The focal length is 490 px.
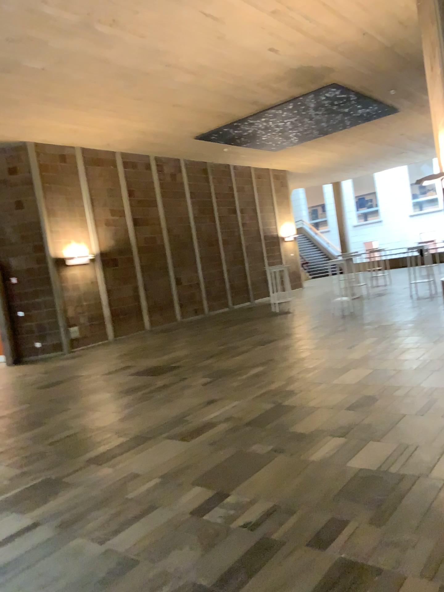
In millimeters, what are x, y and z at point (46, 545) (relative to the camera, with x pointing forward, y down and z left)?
(2826, 1448, 1017)

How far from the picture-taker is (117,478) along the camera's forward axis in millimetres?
3635

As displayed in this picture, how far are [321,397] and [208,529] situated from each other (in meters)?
2.32

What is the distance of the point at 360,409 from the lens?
169 inches

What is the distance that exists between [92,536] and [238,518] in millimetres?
853

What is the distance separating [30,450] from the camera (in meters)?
4.54

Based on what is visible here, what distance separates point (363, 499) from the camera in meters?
2.80

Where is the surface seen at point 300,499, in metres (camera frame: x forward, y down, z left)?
(2.91, 1.22, -0.46)

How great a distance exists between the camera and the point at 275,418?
14.5ft

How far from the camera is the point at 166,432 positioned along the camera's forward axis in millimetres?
4469

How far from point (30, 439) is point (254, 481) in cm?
265

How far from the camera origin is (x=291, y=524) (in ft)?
8.68

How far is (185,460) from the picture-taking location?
12.4ft

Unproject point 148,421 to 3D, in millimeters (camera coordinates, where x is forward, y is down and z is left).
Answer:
(4852, 1251, 740)

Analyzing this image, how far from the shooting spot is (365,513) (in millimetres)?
2654
